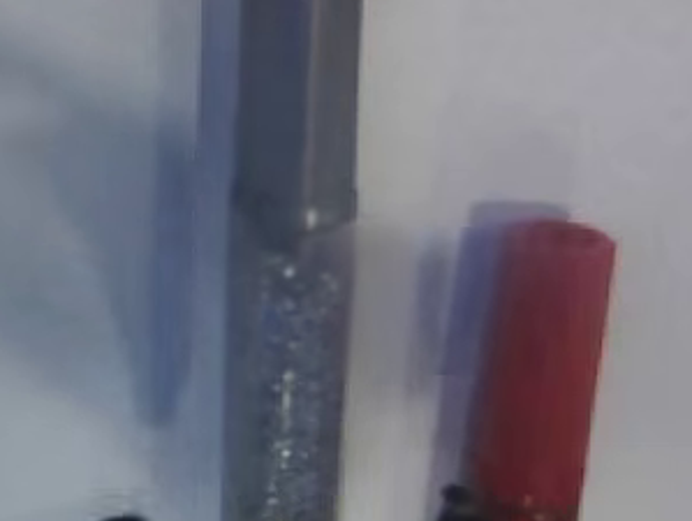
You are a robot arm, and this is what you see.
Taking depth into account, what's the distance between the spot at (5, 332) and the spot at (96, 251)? 1.4cm
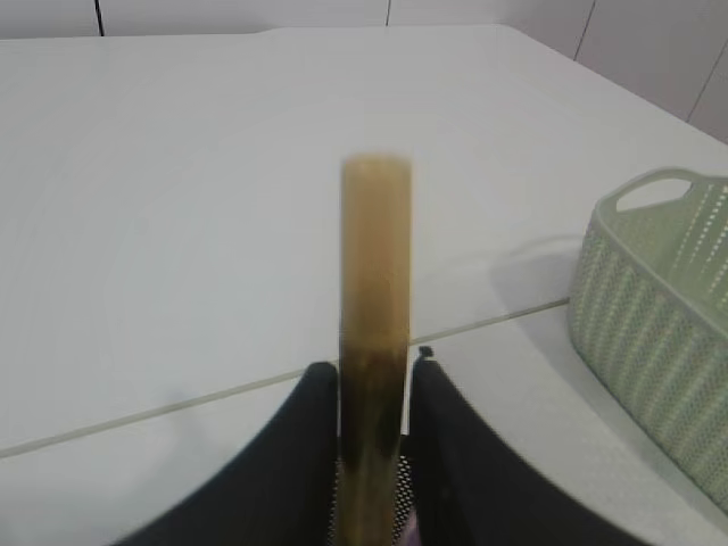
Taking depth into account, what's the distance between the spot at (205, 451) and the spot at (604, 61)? 104.4cm
